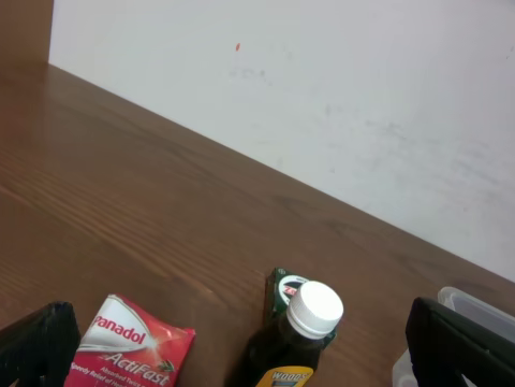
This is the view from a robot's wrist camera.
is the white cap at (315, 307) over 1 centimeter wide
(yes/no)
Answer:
Yes.
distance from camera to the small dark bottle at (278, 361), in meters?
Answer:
0.217
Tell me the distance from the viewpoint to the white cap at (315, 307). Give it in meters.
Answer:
0.204
